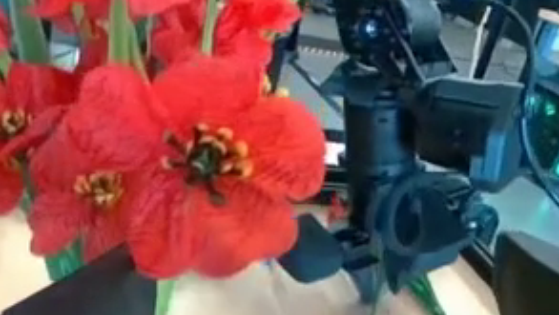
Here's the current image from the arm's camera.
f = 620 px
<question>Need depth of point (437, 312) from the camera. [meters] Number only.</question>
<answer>0.58</answer>
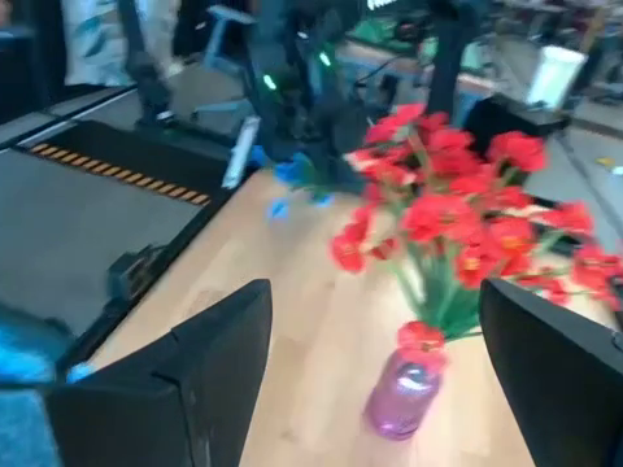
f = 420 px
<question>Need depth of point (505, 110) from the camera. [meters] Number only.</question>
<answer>2.66</answer>
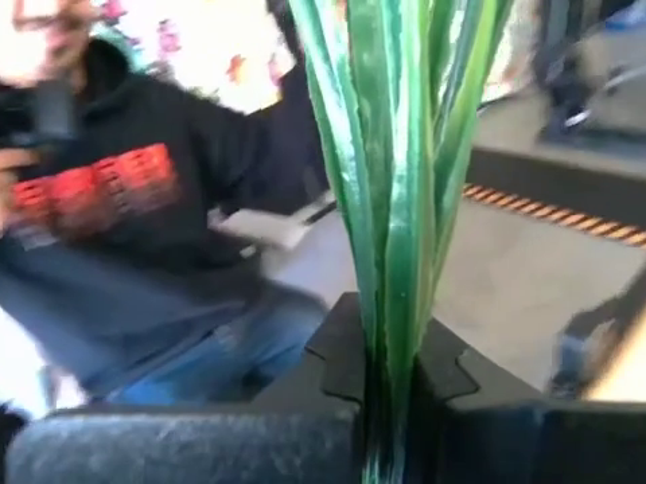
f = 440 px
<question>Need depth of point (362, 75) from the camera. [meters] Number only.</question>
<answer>0.07</answer>
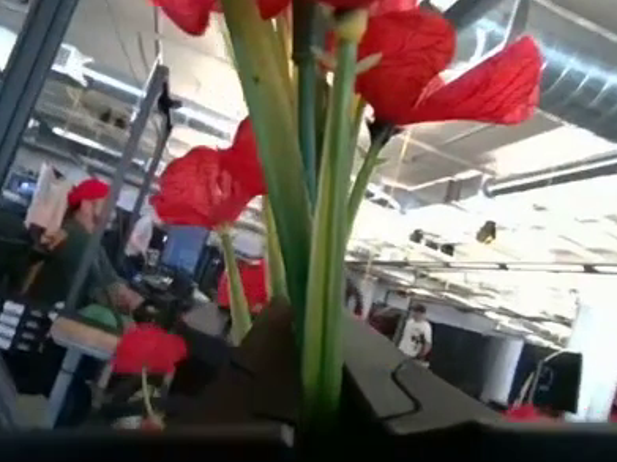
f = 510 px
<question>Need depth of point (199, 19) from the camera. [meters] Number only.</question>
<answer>0.10</answer>
